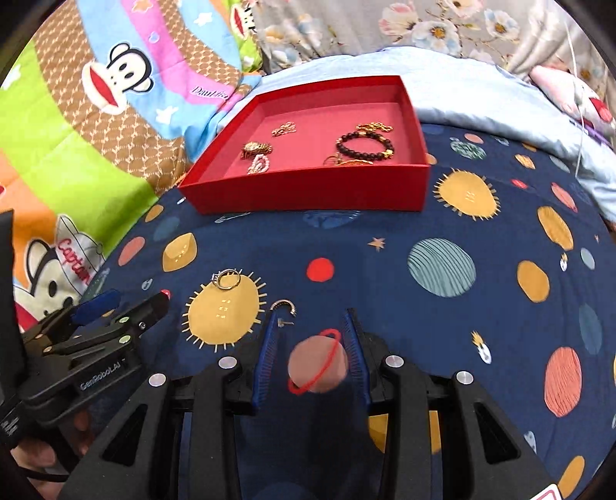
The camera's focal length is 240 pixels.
Is it the surface at (168, 389) or the surface at (273, 443) that's farther from the camera?
1) the surface at (273, 443)
2) the surface at (168, 389)
1)

Quick one: the surface at (405, 324) nearer the lens than the surface at (211, 88)?
1) Yes
2) No
1)

The surface at (405, 293) is it farther from camera than the surface at (280, 144)?
1) Yes
2) No
2)

